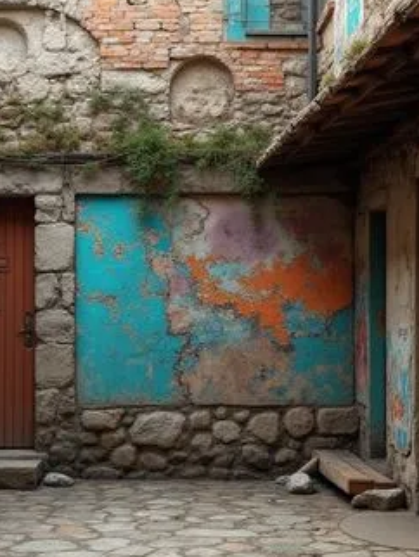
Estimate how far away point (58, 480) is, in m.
7.688
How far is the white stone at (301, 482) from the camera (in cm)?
732.6
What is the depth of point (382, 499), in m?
6.598
